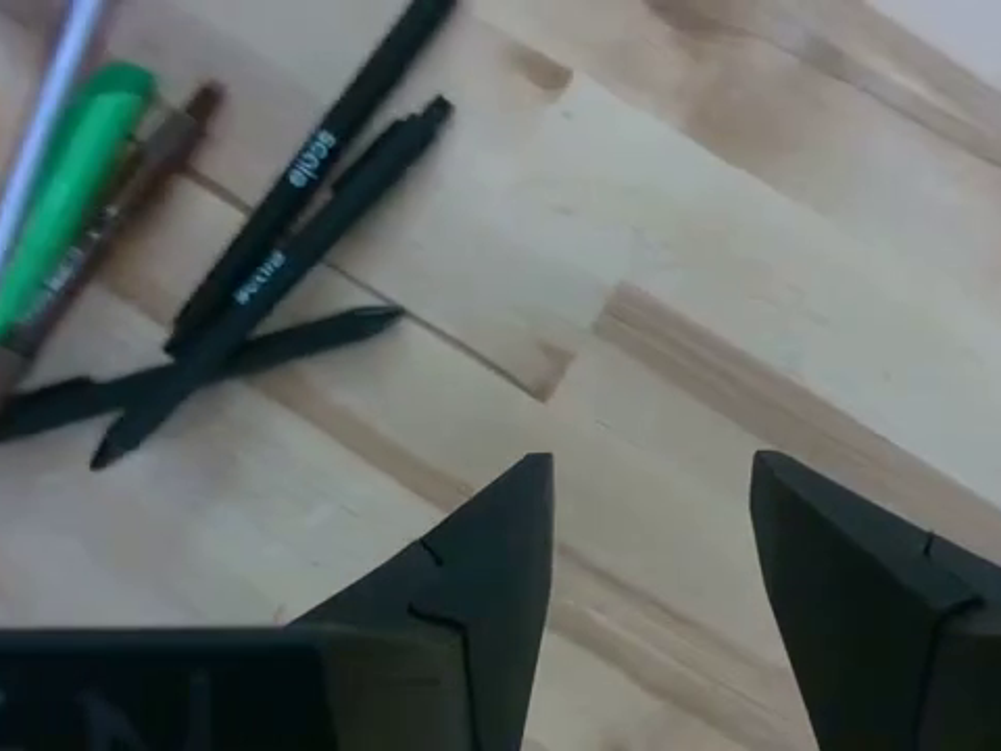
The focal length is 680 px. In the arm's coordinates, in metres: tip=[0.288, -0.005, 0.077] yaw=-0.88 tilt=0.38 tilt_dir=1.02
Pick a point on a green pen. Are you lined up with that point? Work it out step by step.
Green pen: at (99, 122)
Where the gripper would land: (681, 437)
Offset right in the image ≈ -0.174 m
Offset up in the image ≈ 0.094 m
Image right, in the arm's axes = (cos(yaw), sin(yaw)) = (cos(-0.88), sin(-0.88)) = (0.637, -0.771)
Image up, in the arm's axes = (-sin(yaw), cos(yaw)) = (0.771, 0.637)
Move = offset right · image right + offset up · image up = -0.174 · (0.637, -0.771) + 0.094 · (0.771, 0.637) = (-0.038, 0.194) m
Goal = tip + move = (0.288, -0.005) + (-0.038, 0.194) = (0.250, 0.189) m
Distance to move = √((-0.038)² + 0.194²) = 0.198 m
Lined up (within 0.02 m)? 0.198 ≥ 0.02, so no
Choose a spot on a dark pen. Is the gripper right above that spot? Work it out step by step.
Dark pen: at (409, 138)
Where the gripper would land: (681, 437)
Offset right in the image ≈ -0.078 m
Offset up in the image ≈ 0.086 m
Image right, in the arm's axes = (cos(yaw), sin(yaw)) = (cos(-0.88), sin(-0.88)) = (0.637, -0.771)
Image up, in the arm's axes = (-sin(yaw), cos(yaw)) = (0.771, 0.637)
Move = offset right · image right + offset up · image up = -0.078 · (0.637, -0.771) + 0.086 · (0.771, 0.637) = (0.017, 0.115) m
Goal = tip + move = (0.288, -0.005) + (0.017, 0.115) = (0.305, 0.110) m
Distance to move = √(0.017² + 0.115²) = 0.116 m
Lined up (within 0.02 m)? 0.116 ≥ 0.02, so no
